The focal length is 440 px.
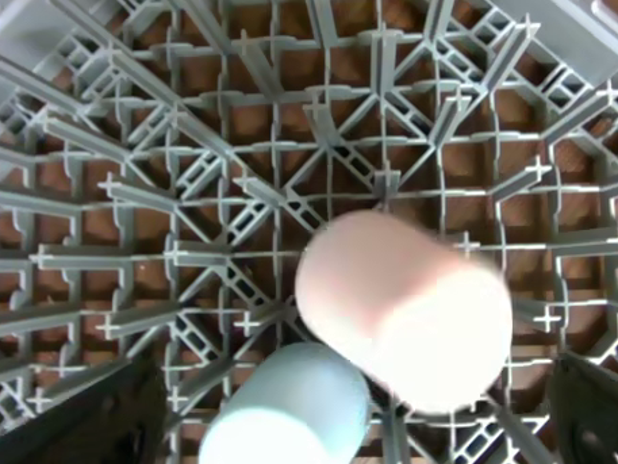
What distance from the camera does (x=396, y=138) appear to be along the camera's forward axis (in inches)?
11.51

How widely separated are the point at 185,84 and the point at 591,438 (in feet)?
1.058

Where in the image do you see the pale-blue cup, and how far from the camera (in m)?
(284, 422), 0.183 m

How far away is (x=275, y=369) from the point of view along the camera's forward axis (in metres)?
0.228

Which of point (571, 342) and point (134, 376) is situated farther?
point (571, 342)

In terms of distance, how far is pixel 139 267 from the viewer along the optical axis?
1.063 feet

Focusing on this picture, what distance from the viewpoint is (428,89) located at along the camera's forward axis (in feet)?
0.975

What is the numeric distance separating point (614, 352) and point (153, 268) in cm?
32.0

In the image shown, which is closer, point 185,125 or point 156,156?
point 185,125

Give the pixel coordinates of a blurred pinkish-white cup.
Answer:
(405, 317)

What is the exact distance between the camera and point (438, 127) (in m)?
0.270

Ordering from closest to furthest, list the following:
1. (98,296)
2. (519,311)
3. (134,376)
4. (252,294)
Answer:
(134,376), (519,311), (252,294), (98,296)

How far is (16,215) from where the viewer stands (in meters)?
0.333

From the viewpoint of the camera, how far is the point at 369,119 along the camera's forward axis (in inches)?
12.03

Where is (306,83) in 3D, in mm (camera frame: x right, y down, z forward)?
(-1, -107, 316)

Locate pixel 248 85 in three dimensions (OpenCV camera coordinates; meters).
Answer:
(-0.043, -0.104, 0.317)

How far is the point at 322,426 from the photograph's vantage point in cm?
18.9

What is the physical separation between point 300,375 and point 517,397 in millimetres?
163

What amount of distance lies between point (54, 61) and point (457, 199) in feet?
1.008
